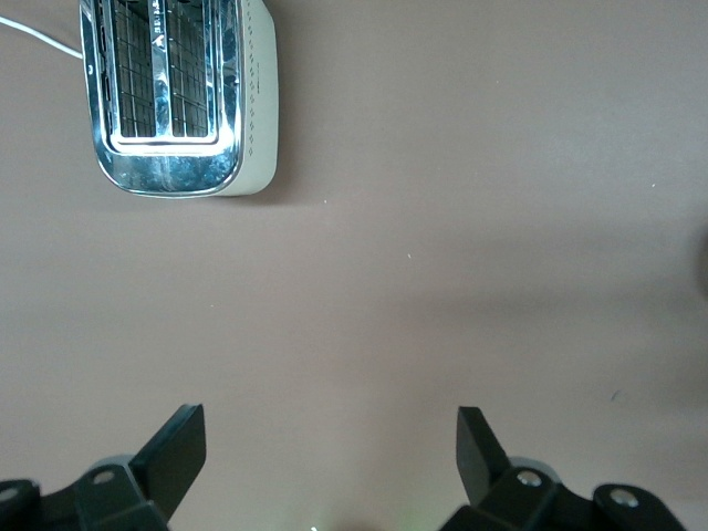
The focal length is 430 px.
[request] The surface at [659, 511] vs the surface at [73, 27]: is the first one nearer the camera? Answer in JSON.
[reply] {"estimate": true}
[request] Looking at this photo, what's the depth of the surface at [664, 489] in inches? Round it. Answer in JSON.
[reply] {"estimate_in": 26}
[request] Find the distance between the surface at [625, 80] and the camera. (in inches) Round it. Answer in JSON.
[reply] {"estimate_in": 22}
[request] Give me the range from the camera to the surface at [614, 409]. (in inches) Round it. Answer in JSON.
[reply] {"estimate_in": 25}
